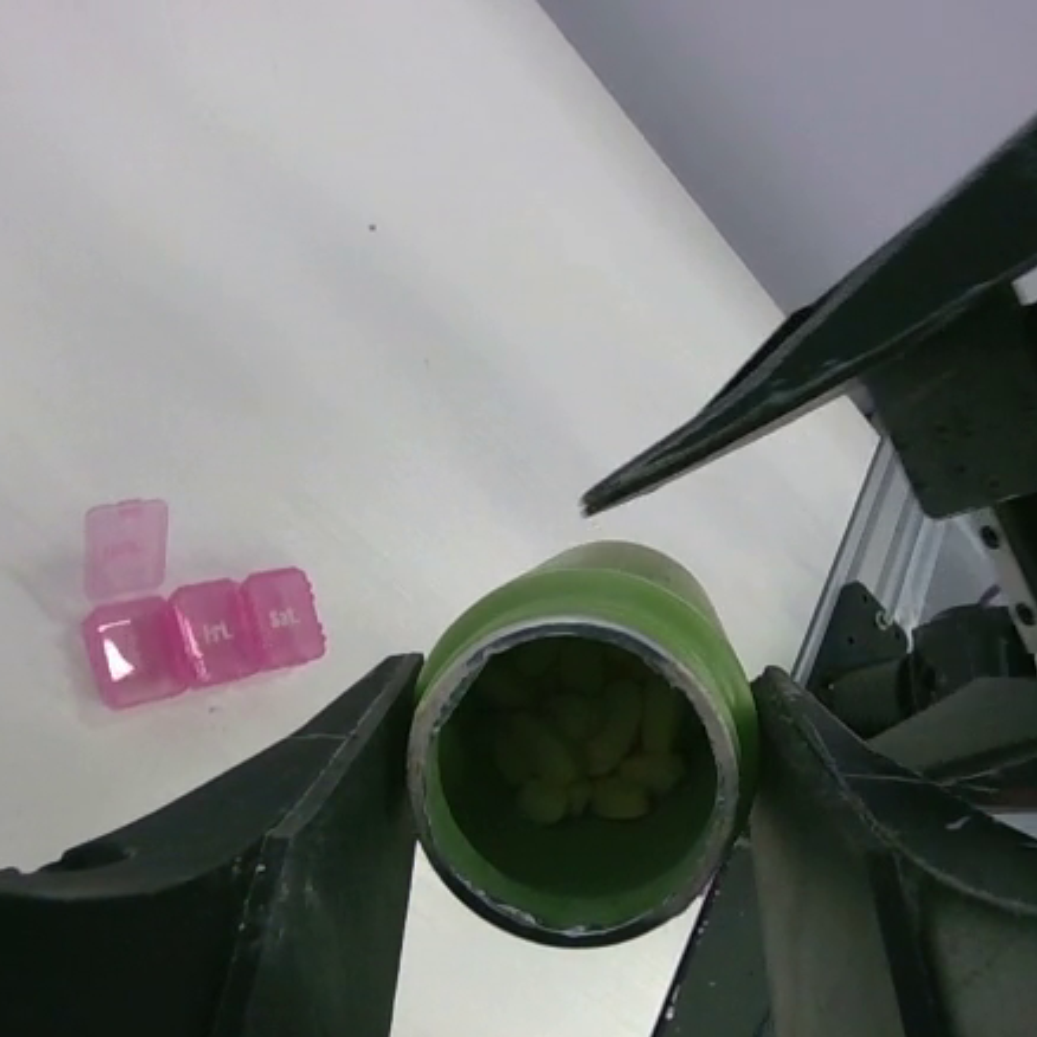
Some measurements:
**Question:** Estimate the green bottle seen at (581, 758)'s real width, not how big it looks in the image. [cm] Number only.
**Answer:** 4.6

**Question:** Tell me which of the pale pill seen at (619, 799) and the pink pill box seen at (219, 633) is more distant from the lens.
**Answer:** pink pill box

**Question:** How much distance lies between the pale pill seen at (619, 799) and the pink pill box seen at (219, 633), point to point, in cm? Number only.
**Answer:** 26.8

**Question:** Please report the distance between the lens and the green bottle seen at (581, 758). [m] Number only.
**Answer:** 0.134

